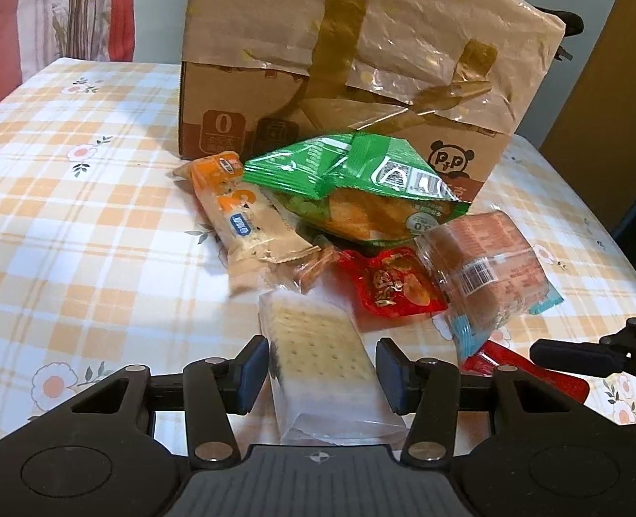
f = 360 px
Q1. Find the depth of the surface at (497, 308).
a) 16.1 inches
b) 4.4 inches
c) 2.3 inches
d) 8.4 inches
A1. d

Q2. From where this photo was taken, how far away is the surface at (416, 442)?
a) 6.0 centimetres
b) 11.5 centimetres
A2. a

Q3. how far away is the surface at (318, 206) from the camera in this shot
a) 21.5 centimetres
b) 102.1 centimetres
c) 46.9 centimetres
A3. a

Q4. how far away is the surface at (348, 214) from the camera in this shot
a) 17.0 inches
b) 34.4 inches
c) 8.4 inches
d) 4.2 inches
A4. c

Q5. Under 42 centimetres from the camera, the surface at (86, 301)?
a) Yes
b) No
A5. a

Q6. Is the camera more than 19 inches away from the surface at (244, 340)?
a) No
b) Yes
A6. a

